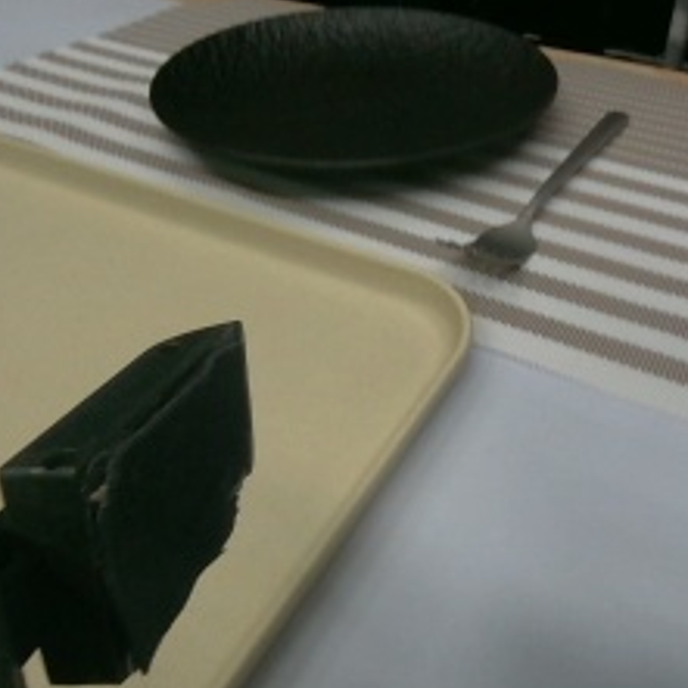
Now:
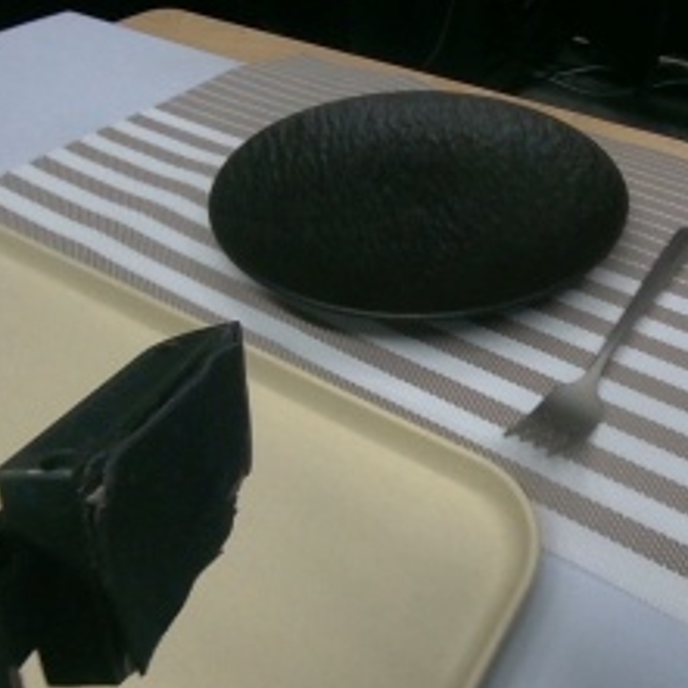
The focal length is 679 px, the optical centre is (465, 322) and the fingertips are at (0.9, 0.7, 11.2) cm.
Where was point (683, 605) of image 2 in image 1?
[610, 381]
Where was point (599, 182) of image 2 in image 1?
[530, 71]
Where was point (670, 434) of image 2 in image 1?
[602, 260]
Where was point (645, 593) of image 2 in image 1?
[572, 373]
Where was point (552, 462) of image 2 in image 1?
[487, 283]
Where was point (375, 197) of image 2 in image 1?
[314, 91]
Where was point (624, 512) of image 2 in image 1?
[555, 316]
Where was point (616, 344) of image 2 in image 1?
[547, 197]
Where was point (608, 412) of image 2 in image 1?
[541, 246]
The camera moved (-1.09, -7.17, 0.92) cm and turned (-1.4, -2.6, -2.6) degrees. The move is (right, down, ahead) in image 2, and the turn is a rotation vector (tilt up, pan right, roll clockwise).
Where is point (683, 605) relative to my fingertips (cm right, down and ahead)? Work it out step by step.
In image 1: (610, 381)
Lens distortion: small
Without the rotation = (610, 381) rotated by (1.4, 2.6, 2.6) degrees = (640, 372)
Parallax in y = 372 - 605 = -233 px
Pixels from centre = 372 - 322 = 50 px
Depth = (focal length · move down - pixels from centre · move ahead) / parallax = (679 · (-7.17) - 50 · 0.92) / (-233) = (-4868.43 - 46) / (-233) = -4914.43 / (-233) = 21.1 cm
Right of the camera = (x - centre x) · depth / focal length = (683 - 465) · 21.1 / 679 = 6.8 cm
Down from the camera = (y - centre y) · depth / focal length = (605 - 322) · 21.1 / 679 = 8.8 cm
Offset = (right, down, depth) - fingertips = (6.8, 8.8, 21.1) - (0.9, 0.7, 11.2) = (5.9, 8.1, 9.9) cm
If I closed now, would that point be between the fingertips? no
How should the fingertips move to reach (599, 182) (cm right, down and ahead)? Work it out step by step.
In image 1: (530, 71)
Lens distortion: small
Without the rotation = (530, 71) rotated by (1.4, 2.6, 2.6) degrees = (574, 54)
Parallax in y = 54 - 182 = -128 px
Pixels from centre = 54 - 322 = -268 px
Depth = (focal length · move down - pixels from centre · move ahead) / parallax = (679 · (-7.17) - (-268) · 0.92) / (-128) = (-4868.43 - (-246.56)) / (-128) = -4621.87 / (-128) = 36.1 cm
Right of the camera = (x - centre x) · depth / focal length = (599 - 465) · 36.1 / 679 = 7.1 cm
Down from the camera = (y - centre y) · depth / focal length = (182 - 322) · 36.1 / 679 = -7.4 cm
Offset = (right, down, depth) - fingertips = (7.1, -7.4, 36.1) - (0.9, 0.7, 11.2) = (6.2, -8.1, 24.9) cm
If I closed now, would that point be between the fingertips? no
